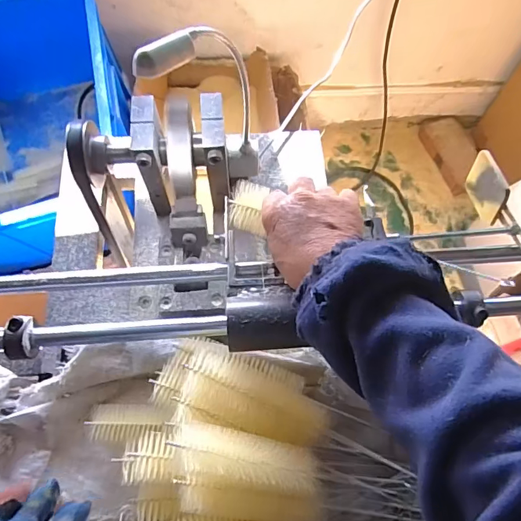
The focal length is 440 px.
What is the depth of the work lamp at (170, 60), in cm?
39.6
